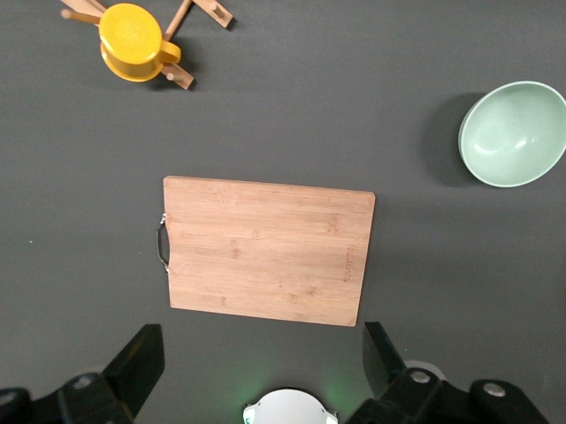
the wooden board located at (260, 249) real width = 32.4 cm
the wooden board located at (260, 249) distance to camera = 56.2 cm
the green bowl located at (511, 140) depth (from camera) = 48.3 cm
